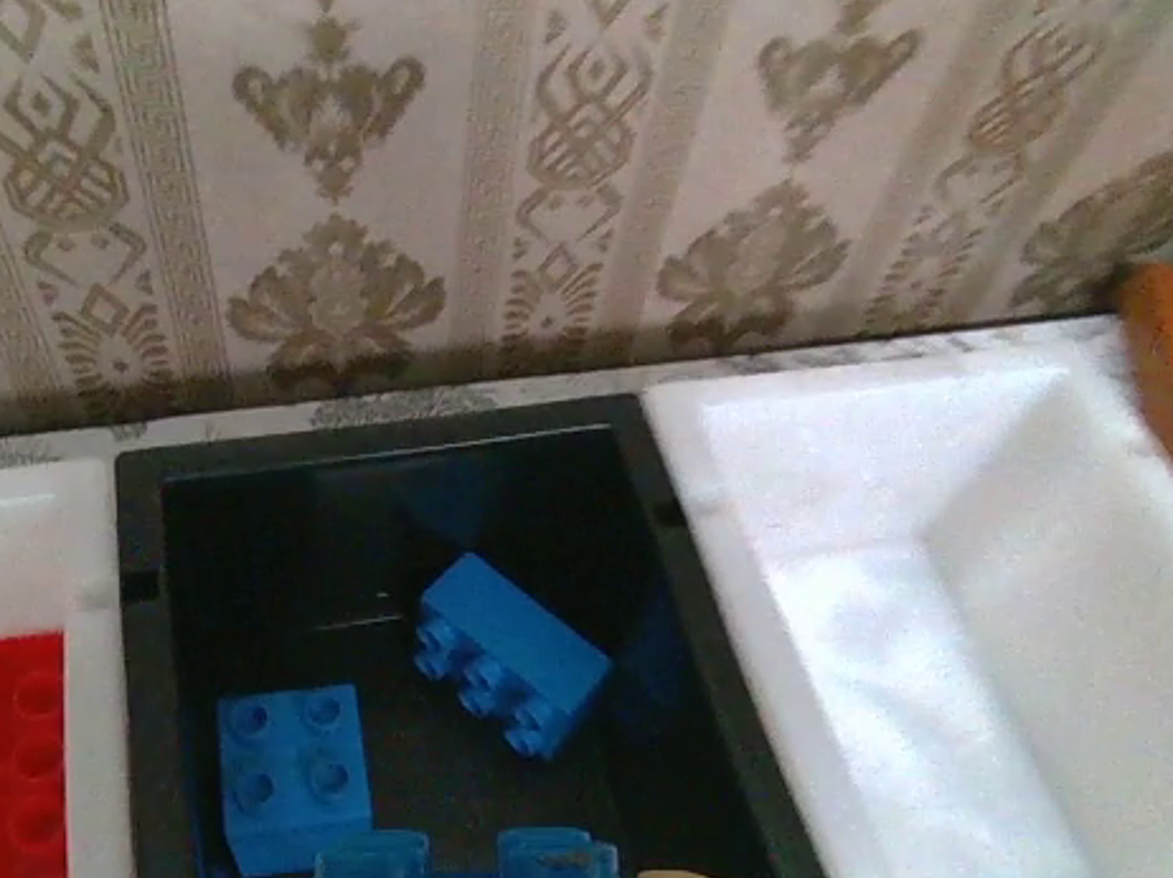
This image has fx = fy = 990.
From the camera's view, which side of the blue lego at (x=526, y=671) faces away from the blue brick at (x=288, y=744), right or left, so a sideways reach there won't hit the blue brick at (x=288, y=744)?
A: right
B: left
A

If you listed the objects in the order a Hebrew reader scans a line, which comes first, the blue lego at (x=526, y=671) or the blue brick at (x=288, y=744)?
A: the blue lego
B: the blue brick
A

